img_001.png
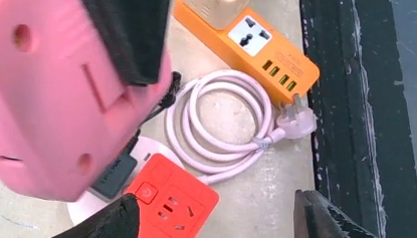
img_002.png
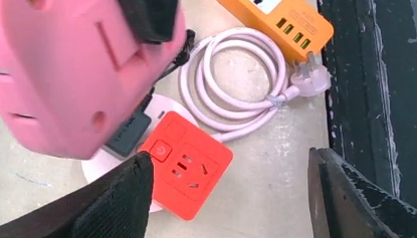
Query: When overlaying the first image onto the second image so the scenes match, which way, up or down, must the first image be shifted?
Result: Up
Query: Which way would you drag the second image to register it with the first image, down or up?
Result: Down
